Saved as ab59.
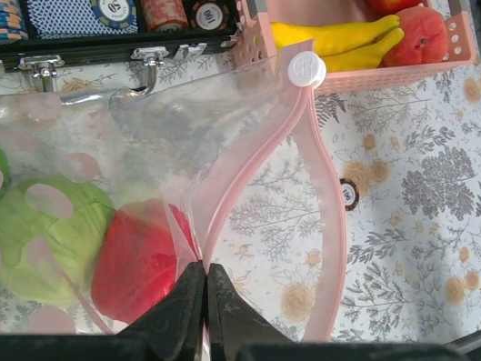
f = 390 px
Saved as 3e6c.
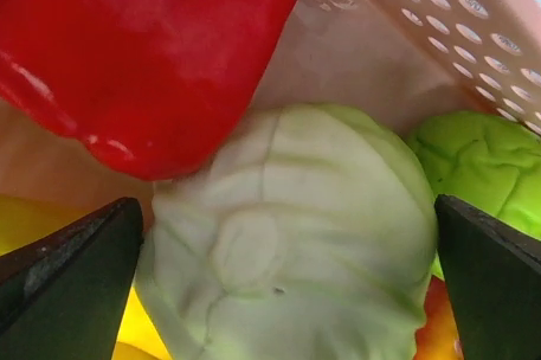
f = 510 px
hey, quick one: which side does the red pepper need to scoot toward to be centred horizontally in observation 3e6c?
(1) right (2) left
1
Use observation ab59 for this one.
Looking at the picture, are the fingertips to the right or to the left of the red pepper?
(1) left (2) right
2
